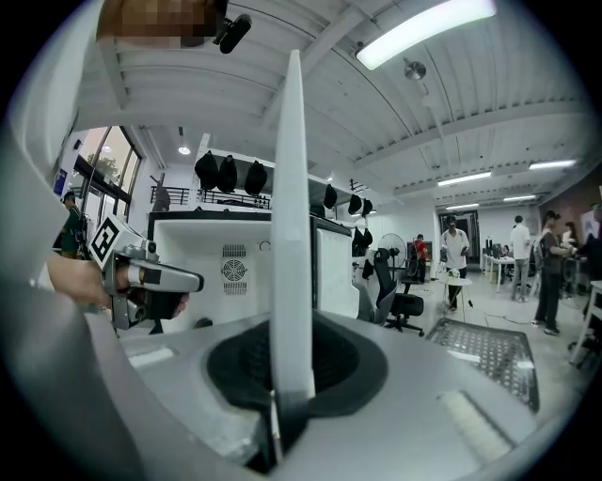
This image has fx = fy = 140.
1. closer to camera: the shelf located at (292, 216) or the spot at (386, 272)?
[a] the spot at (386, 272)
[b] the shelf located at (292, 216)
b
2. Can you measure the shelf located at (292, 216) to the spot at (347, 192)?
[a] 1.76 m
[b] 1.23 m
a
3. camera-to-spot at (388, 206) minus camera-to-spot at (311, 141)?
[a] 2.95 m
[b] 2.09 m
b
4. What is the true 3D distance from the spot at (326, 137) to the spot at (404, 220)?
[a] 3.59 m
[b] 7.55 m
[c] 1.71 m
a
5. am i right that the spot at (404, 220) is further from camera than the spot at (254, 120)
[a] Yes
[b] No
a
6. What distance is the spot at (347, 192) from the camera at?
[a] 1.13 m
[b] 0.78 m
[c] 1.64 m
c
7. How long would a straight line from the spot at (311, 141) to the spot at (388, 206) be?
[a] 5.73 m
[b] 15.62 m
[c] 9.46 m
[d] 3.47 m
d
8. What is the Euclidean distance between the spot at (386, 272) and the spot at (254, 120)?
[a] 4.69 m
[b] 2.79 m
b
